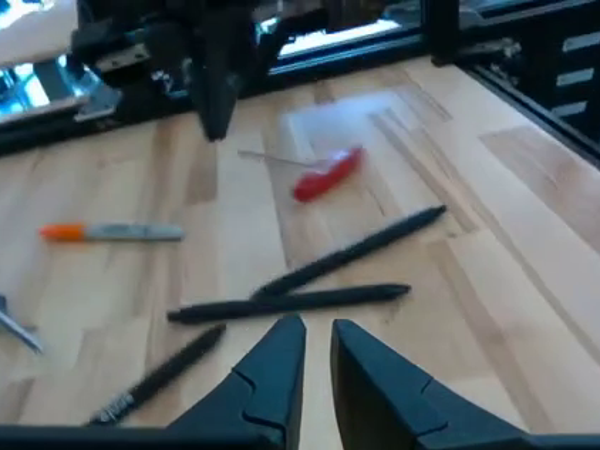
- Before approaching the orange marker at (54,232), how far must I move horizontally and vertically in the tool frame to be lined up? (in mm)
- You'd move 197 millimetres to the left and 55 millimetres down.
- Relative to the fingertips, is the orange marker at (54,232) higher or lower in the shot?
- The orange marker at (54,232) is higher in the shot.
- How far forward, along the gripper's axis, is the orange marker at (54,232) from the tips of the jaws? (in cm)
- 27.4 centimetres forward.
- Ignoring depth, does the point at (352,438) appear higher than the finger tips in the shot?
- No.
